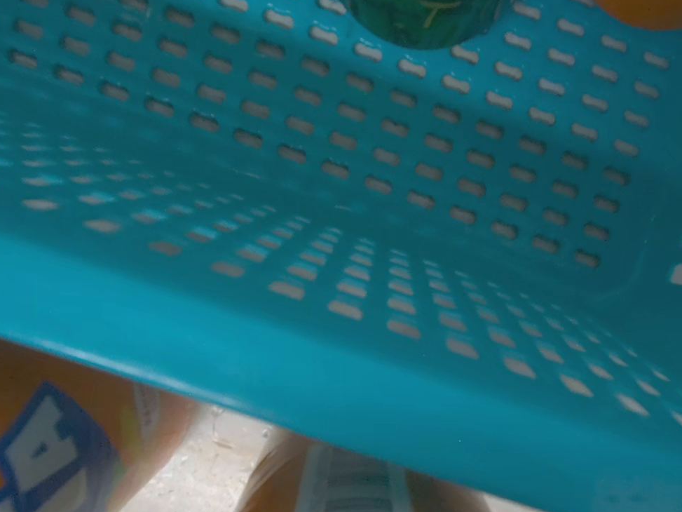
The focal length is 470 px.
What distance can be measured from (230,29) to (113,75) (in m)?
0.04

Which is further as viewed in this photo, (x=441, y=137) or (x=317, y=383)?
(x=441, y=137)

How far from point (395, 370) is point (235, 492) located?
0.426ft

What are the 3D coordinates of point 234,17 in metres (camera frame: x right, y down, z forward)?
(-0.033, -0.070, 0.167)

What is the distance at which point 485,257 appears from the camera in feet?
0.52

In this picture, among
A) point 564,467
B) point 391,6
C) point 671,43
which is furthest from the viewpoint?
point 671,43

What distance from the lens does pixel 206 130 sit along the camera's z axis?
0.17 m

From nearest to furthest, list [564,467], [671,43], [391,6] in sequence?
[564,467], [391,6], [671,43]

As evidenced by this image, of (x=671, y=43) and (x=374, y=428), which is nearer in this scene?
(x=374, y=428)

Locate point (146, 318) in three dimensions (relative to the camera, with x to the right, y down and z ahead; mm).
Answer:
(-27, 9, 67)

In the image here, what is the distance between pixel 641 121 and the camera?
0.520ft

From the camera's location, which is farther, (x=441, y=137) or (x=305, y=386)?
(x=441, y=137)

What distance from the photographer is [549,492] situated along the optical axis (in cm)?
6.5

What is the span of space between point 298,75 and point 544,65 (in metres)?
0.08

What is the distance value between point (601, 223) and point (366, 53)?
0.310 ft

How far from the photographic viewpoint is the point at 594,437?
0.211 ft

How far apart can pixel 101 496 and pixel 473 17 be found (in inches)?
5.85

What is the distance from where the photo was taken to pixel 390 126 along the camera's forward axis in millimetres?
166

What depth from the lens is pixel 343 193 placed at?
16.4 centimetres

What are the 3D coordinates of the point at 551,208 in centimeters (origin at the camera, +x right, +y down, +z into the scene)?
(7.2, -1.4, 16.1)

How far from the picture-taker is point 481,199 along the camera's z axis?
0.16 meters

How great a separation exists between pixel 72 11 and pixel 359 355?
161mm

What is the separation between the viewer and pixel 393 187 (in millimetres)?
163
